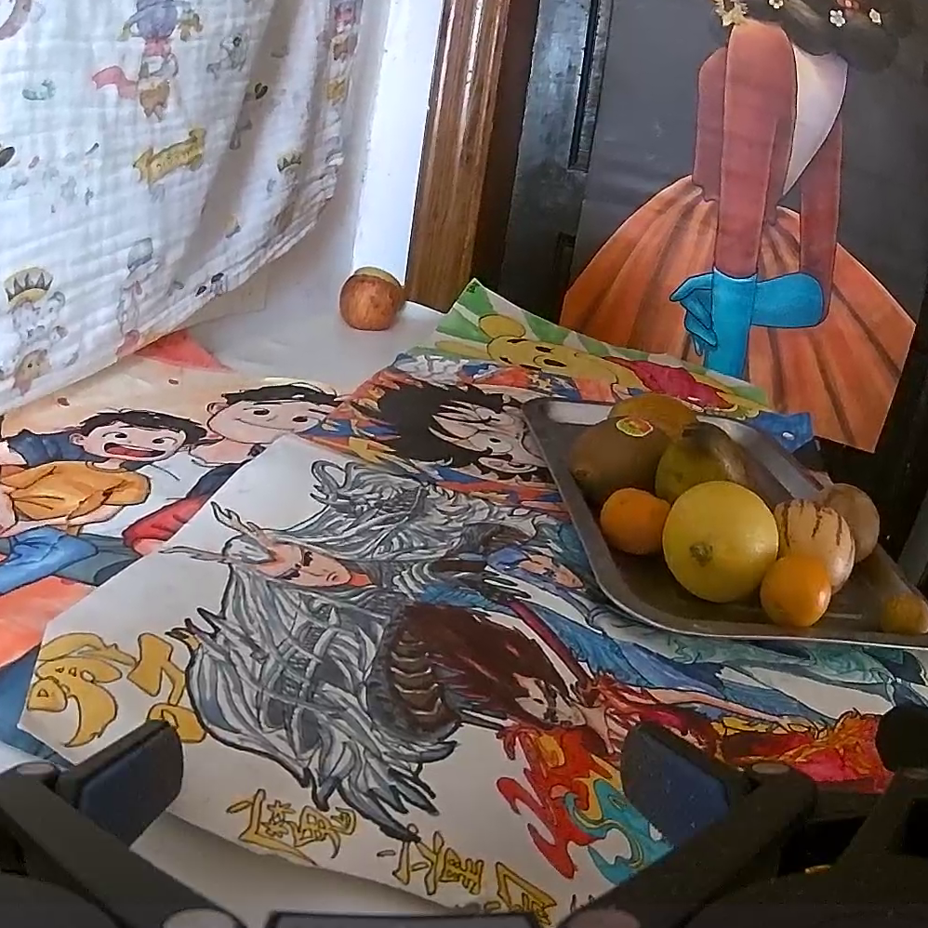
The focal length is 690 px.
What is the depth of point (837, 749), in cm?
21.0
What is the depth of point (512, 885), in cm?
15.2
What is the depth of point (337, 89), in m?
0.529
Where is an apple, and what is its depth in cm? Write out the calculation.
Pixel: (371, 297)
Edges: (342, 286), (398, 314)
Size in the image = √((398 - 342)² + (314 - 286)²) = 63 px
True size ≈ 6.4 cm
Distance from the camera = focal length × true size / size in the image = 690 × 6.4 / 63 = 70.1 cm
